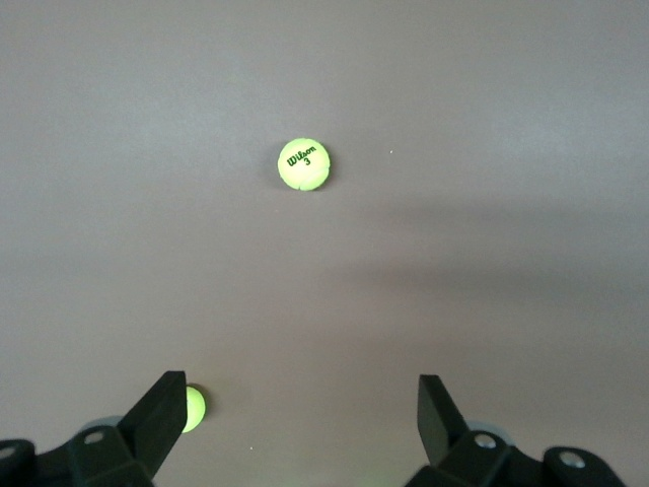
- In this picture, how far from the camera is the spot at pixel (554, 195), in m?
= 0.561
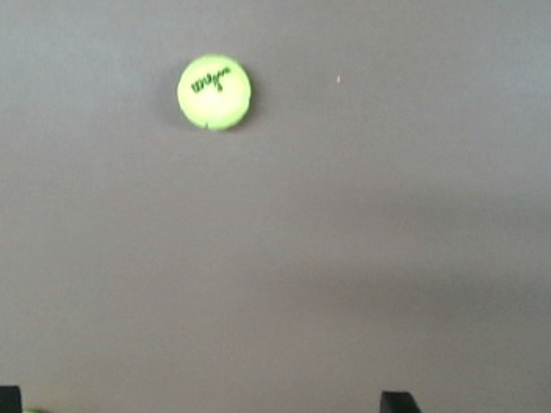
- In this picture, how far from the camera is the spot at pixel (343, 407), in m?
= 0.655
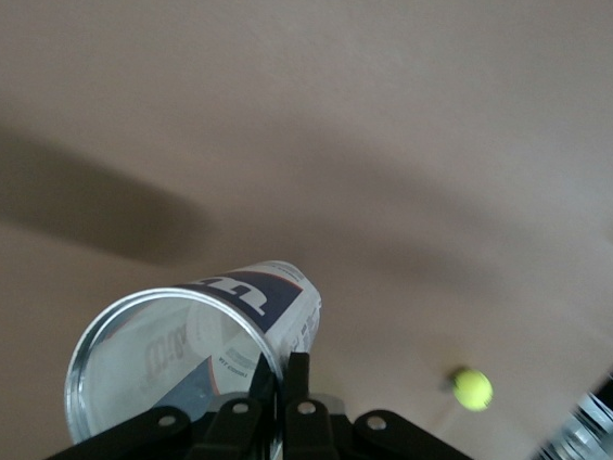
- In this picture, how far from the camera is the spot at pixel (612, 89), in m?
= 0.570
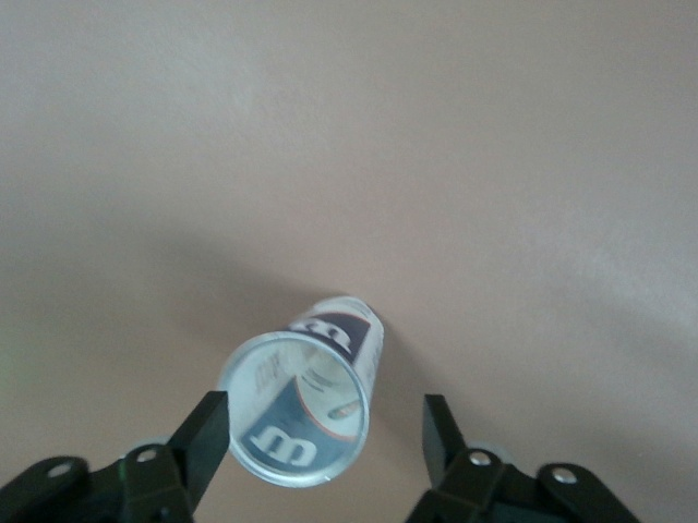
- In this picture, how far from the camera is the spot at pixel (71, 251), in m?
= 0.442
